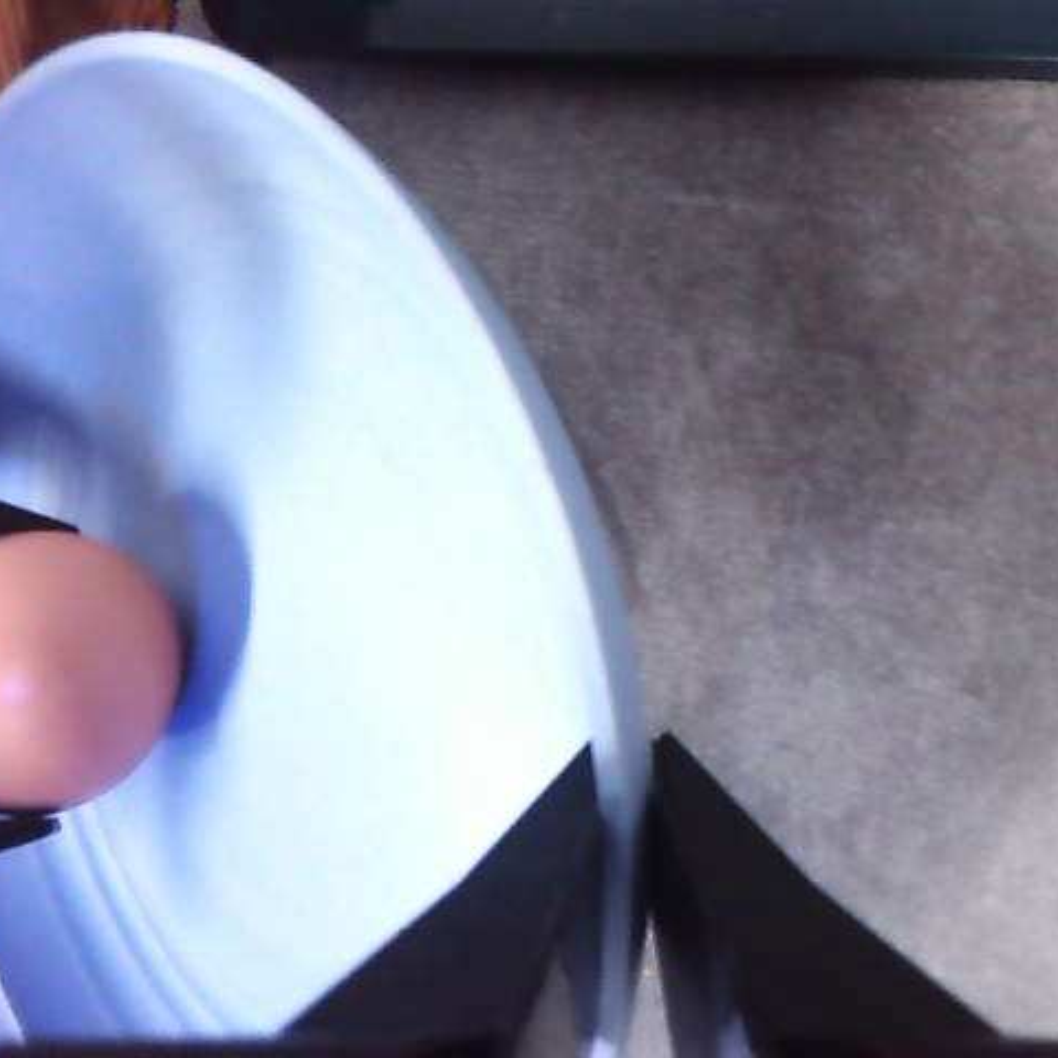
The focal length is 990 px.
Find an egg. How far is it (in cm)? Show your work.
Pixel: (45, 662)
Edge pixels: (44, 532), (44, 810)
Size in the image = 810 - 532 = 278 px
Physical size ≈ 5.0 cm
Distance from the camera = focal length × physical size / size in the image = 990 × 5.0 / 278 = 17.8 cm
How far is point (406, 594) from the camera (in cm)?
15.5
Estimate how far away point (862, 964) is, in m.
0.074
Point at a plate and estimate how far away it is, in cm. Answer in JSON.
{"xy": [201, 342], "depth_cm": 17.5}
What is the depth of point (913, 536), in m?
0.173
